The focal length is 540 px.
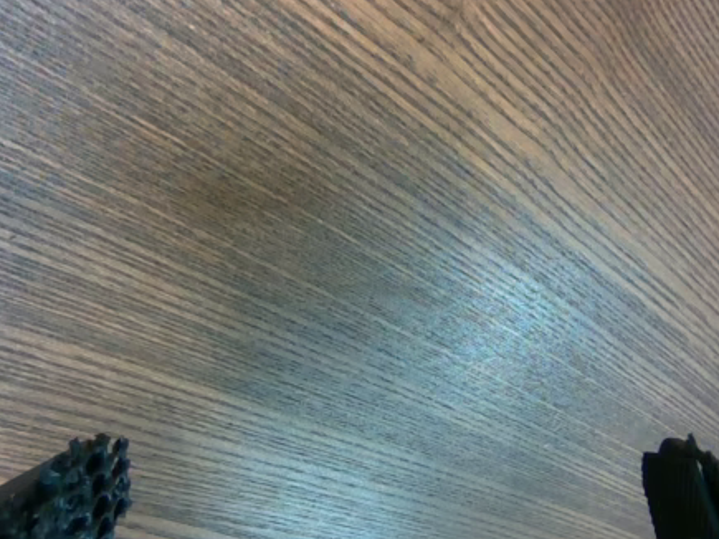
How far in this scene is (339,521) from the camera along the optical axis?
16.1 cm

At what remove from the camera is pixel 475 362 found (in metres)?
0.158

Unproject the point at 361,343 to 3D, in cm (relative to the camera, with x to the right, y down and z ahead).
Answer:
(0.1, 2.0, 14.2)

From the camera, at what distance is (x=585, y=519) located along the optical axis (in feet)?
0.670

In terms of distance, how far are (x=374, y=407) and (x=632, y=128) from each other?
0.354 feet

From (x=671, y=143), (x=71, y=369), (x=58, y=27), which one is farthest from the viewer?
(x=671, y=143)

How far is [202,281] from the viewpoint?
0.123m

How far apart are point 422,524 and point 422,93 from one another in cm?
13.4

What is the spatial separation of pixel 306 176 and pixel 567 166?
0.241 ft

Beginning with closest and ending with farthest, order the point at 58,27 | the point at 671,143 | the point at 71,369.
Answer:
the point at 58,27, the point at 71,369, the point at 671,143

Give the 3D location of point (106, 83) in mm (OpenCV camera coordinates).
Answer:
(-48, -35, 104)

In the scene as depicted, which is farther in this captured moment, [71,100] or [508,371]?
[508,371]

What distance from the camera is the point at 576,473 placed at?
193 millimetres

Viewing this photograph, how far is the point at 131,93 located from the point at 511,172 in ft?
0.300

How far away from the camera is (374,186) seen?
0.129 metres

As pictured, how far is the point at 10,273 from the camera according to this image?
11.0 centimetres

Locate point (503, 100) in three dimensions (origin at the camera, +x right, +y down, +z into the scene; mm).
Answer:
(36, -42, 133)

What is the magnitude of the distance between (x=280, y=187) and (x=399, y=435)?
0.268 feet

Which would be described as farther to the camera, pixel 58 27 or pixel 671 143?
pixel 671 143

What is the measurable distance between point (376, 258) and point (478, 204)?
3.1cm

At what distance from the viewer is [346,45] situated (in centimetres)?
11.7

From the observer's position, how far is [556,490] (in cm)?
19.1

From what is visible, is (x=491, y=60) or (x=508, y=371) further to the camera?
(x=508, y=371)
